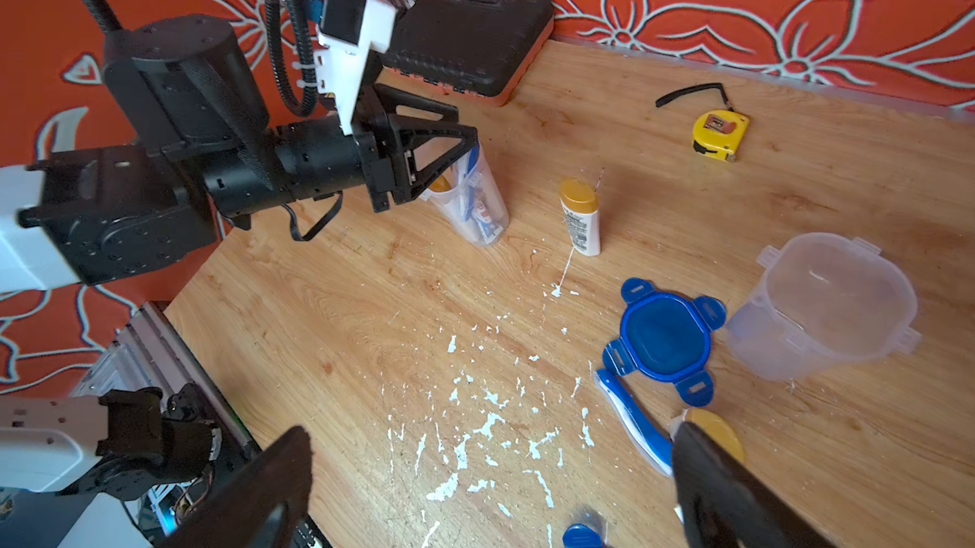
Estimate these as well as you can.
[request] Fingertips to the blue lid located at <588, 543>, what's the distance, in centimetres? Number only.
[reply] 32.2
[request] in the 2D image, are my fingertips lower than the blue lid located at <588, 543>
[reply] no
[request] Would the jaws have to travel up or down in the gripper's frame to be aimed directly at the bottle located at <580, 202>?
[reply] down
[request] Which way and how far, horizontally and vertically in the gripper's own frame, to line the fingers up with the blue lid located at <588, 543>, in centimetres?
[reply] right 8.2, then down 28.8
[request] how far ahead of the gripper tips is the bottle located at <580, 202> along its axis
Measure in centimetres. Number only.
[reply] 26.6
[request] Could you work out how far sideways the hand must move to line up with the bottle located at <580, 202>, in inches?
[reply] right 3.1
